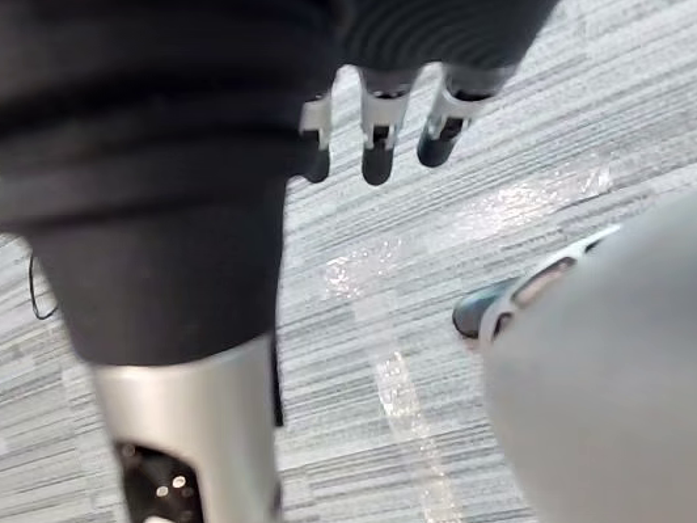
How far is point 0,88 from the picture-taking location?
4.1cm

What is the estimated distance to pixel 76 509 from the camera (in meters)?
0.708

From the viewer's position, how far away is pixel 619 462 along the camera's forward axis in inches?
6.08

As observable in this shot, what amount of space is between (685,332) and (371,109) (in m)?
0.131

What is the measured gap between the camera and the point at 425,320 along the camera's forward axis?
0.557 metres

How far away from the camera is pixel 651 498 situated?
141 millimetres

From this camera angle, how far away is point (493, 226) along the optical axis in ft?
1.786

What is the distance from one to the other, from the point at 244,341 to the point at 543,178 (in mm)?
561

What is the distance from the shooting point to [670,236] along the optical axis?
0.169 metres

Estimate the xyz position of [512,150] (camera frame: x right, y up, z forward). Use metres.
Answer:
(0.217, 0.147, 0.547)

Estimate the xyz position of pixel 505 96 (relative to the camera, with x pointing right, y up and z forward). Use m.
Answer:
(0.209, 0.222, 0.555)

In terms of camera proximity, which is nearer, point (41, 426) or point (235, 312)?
point (235, 312)

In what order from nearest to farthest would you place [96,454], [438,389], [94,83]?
[94,83] → [438,389] → [96,454]

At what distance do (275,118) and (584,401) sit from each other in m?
0.178

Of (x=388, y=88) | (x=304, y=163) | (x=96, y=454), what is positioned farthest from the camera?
(x=96, y=454)

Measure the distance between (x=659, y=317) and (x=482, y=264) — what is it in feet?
1.308

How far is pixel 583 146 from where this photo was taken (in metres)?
0.526

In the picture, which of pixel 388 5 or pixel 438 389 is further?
pixel 438 389

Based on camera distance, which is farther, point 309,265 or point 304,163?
point 309,265

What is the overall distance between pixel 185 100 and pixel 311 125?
0.085m

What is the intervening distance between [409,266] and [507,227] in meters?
0.137

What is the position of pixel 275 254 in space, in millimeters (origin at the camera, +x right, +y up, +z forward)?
(-11, 1, 61)

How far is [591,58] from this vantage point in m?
0.533
